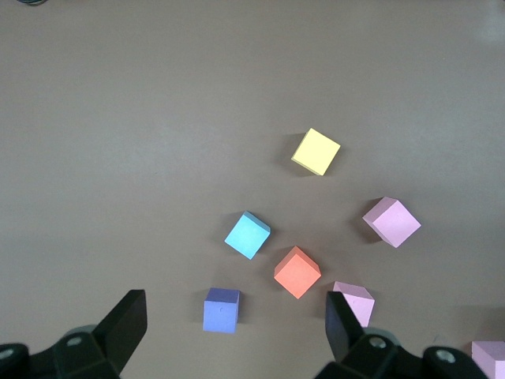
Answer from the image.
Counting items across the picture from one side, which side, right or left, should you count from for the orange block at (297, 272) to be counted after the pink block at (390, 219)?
right
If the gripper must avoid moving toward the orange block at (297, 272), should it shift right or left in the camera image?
left
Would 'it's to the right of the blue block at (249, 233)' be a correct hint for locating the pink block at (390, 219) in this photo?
yes
